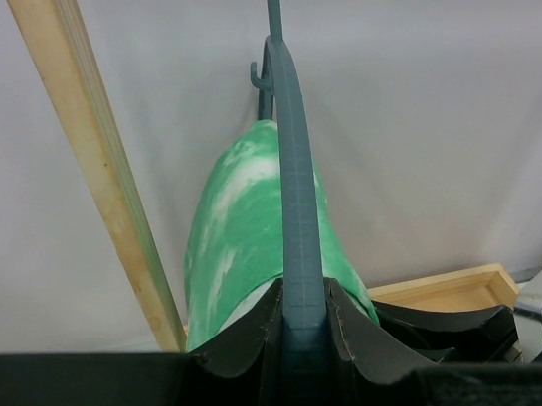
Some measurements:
Input: Estimate how far the wooden rod at (51, 24) sits to the left or right of the gripper tips. Give it in centimetres.
Output: left by 11.2
Input: How far to go forward till I'm level with the wooden rod at (51, 24)? Give it in centimetres.
Output: 9.6
